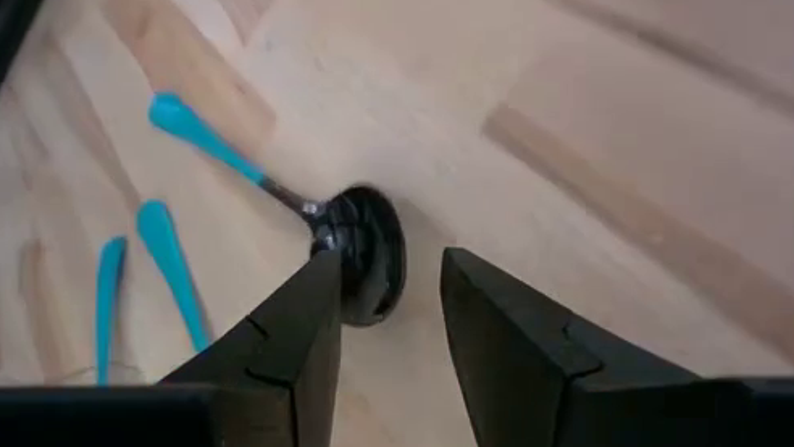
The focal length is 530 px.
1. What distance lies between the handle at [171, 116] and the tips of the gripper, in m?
0.20 meters
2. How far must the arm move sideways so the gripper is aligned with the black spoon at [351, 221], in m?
0.01 meters to the left
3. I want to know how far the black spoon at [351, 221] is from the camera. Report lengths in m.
0.16 meters
